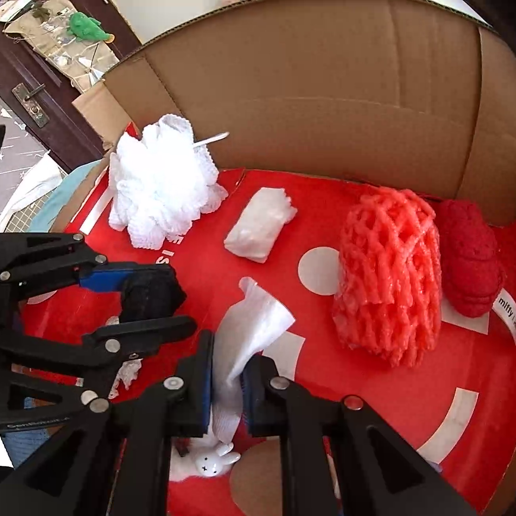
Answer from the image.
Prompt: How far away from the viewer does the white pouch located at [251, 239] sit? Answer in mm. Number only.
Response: 148

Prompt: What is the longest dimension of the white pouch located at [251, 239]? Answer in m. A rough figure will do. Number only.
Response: 0.05

